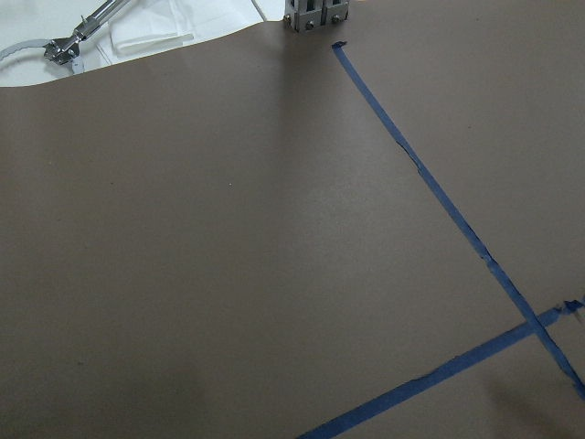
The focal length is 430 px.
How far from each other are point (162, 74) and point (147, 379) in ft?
0.99

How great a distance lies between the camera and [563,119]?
17.17 inches

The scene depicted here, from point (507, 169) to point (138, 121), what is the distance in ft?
1.16

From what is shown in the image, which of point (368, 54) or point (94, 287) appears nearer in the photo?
point (94, 287)

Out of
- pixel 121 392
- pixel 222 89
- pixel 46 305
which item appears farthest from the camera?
pixel 222 89

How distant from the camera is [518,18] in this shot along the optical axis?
51.3 centimetres

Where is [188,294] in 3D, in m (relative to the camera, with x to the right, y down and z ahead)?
(-0.081, 0.056, 0.329)

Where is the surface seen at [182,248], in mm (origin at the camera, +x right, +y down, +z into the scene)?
(-90, 22, 347)

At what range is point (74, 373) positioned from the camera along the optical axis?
0.30 meters

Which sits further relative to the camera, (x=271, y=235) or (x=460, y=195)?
(x=460, y=195)

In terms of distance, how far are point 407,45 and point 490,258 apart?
264 millimetres

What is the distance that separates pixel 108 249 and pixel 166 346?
3.79 inches

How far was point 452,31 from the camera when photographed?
19.49 inches

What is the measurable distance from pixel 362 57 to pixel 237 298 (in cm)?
30.2

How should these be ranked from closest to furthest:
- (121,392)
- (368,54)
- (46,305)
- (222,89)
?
(121,392), (46,305), (222,89), (368,54)

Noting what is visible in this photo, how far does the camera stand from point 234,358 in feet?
1.01

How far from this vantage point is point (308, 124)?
0.42m

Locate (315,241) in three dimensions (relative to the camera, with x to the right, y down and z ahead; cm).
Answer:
(1.9, 1.7, 35.5)

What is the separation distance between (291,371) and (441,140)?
0.857 feet

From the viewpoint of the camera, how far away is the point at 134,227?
1.164ft

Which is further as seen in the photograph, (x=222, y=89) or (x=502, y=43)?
(x=502, y=43)

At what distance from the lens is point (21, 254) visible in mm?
339

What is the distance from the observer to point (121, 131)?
1.322ft
